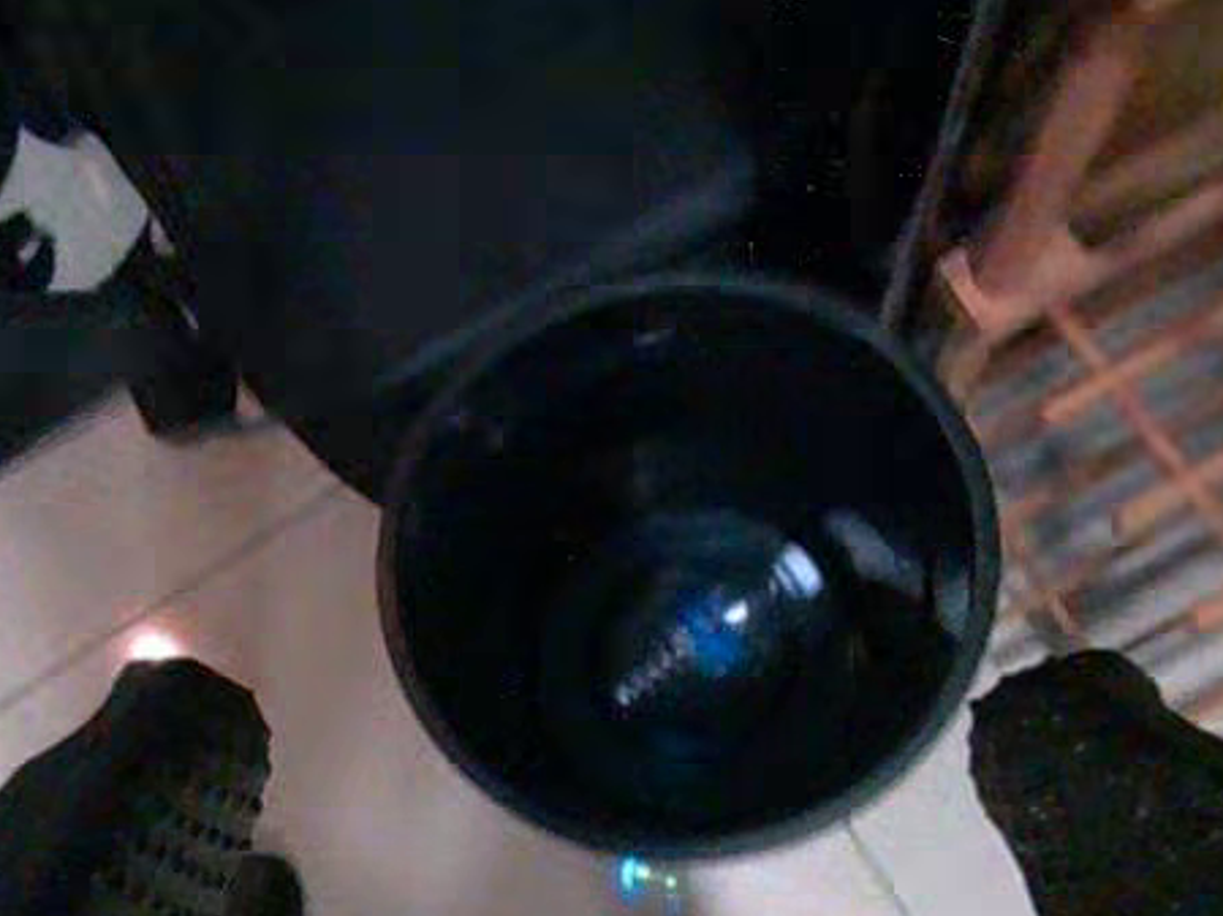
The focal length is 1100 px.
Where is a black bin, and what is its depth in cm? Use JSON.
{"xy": [688, 566], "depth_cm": 63.6}
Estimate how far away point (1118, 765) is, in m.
0.08
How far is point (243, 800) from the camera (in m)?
0.10
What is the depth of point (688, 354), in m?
0.49
